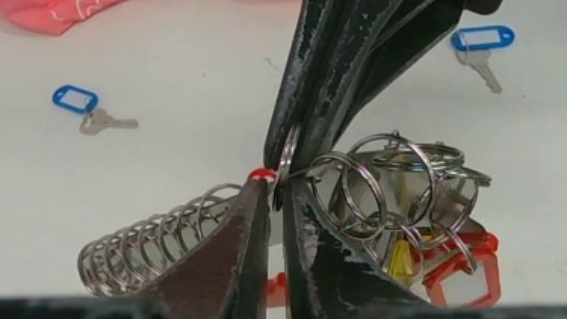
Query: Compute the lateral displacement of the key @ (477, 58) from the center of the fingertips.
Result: Right: 0.156 metres.
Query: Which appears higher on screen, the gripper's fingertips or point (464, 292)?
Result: The gripper's fingertips.
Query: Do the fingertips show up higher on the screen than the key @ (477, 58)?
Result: No.
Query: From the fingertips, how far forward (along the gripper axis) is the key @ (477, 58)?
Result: Approximately 0.246 metres.
